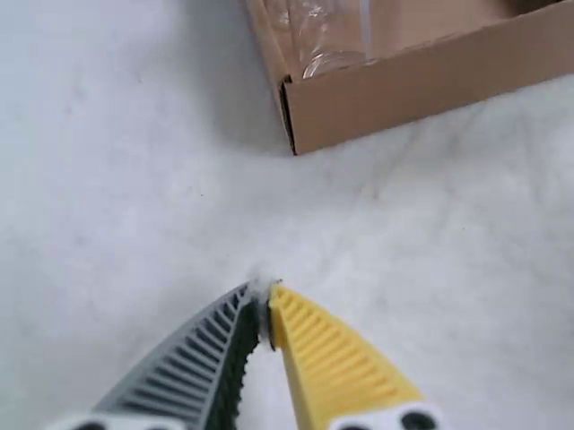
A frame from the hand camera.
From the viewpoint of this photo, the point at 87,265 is 17.7 cm away.
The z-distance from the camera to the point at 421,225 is 16.9 cm.
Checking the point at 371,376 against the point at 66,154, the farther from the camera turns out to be the point at 66,154.
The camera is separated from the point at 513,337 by 15.0 cm.
